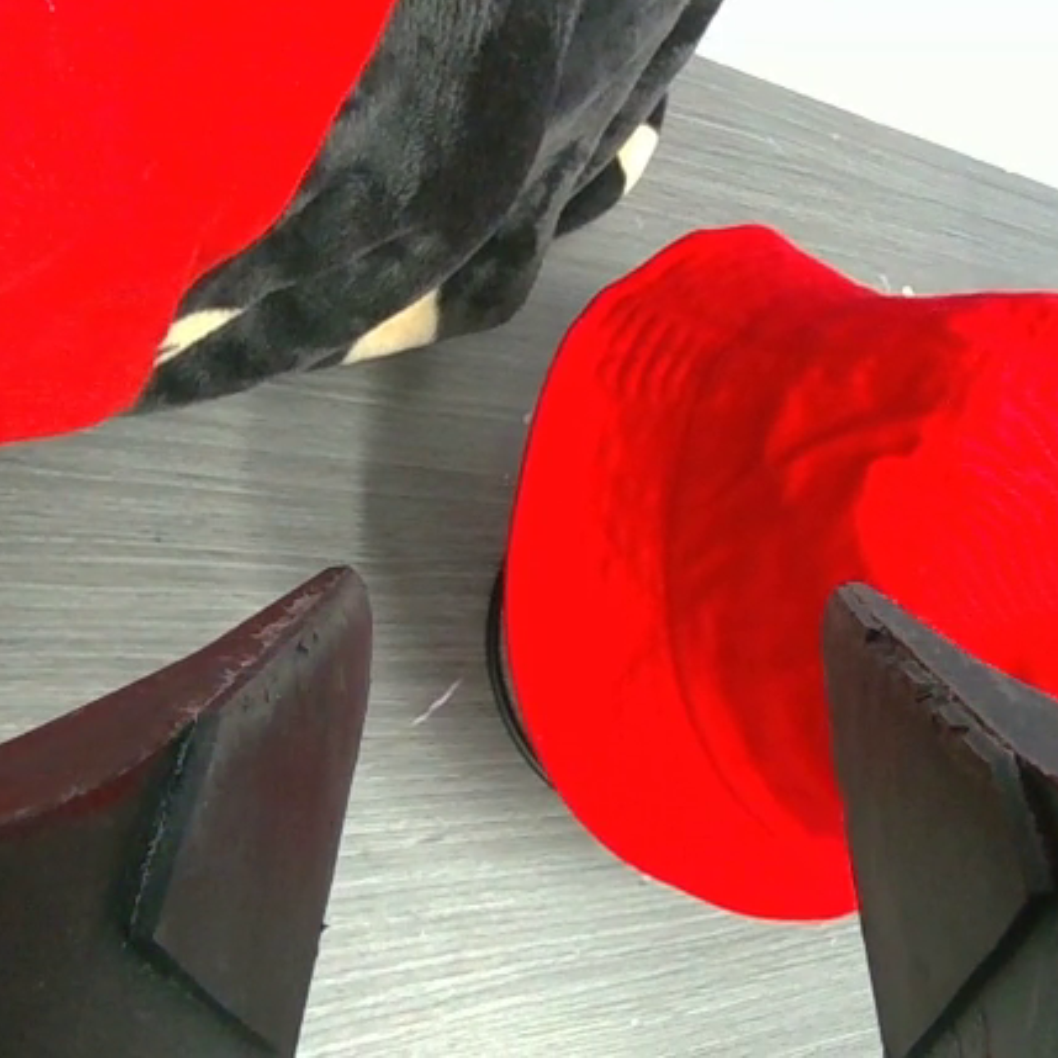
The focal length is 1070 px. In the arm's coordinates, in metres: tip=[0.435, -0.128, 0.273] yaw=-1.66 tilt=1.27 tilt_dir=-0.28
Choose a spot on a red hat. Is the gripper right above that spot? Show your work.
Red hat: at (805, 435)
Where the gripper would land: (204, 749)
Gap right in the picture ≈ 0.098 m
Gap up in the picture ≈ 0.066 m
Picture right, in the arm's axes = (cos(yaw), sin(yaw)) = (cos(-1.66), sin(-1.66)) = (-0.089, -0.996)
Picture up, in the arm's axes = (-sin(yaw), cos(yaw)) = (0.996, -0.089)
Move = gap right × picture right + gap up × picture up = 0.098 × (-0.089, -0.996) + 0.066 × (0.996, -0.089) = (0.057, -0.103) m
New position = tip + move = (0.435, -0.128) + (0.057, -0.103) = (0.492, -0.231) m
Distance to move = √(0.057² + (-0.103)²) = 0.118 m
Lined up (within 0.02 m)? 0.118 ≥ 0.02, so no
